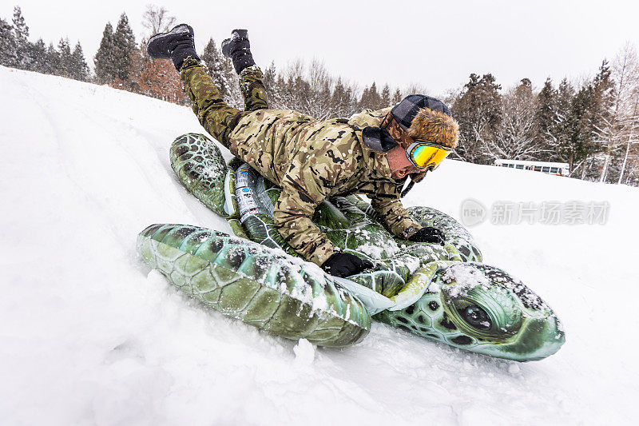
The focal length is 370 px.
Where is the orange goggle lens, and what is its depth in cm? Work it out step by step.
Pixel: (426, 155)
Endpoints: (406, 154), (447, 155)
Size in pixels = √((447 - 406)² + (155 - 154)²) = 41 px
Real size ≈ 13.7 cm
Distance = focal length × real size / size in pixels = 370 × 13.7 / 41 = 123.6 cm
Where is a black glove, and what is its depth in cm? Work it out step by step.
Pixel: (345, 264)
Endpoints: (322, 265), (373, 264)
Size in pixels = √((373 - 322)² + (265 - 264)²) = 51 px
Real size ≈ 16.2 cm
Distance = focal length × real size / size in pixels = 370 × 16.2 / 51 = 117.5 cm
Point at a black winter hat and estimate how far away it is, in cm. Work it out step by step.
Pixel: (426, 120)
Endpoints: (397, 104), (458, 137)
Size in pixels = √((458 - 397)² + (137 - 104)²) = 69 px
Real size ≈ 22.3 cm
Distance = focal length × real size / size in pixels = 370 × 22.3 / 69 = 119.6 cm
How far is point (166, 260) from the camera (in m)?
0.884
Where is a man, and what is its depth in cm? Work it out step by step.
Pixel: (317, 149)
Endpoints: (147, 48), (444, 237)
Size in pixels = √((444 - 147)² + (237 - 48)²) = 352 px
Real size ≈ 124.1 cm
Distance = focal length × real size / size in pixels = 370 × 124.1 / 352 = 130.4 cm
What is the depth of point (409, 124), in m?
1.185
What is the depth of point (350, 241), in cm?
136.7
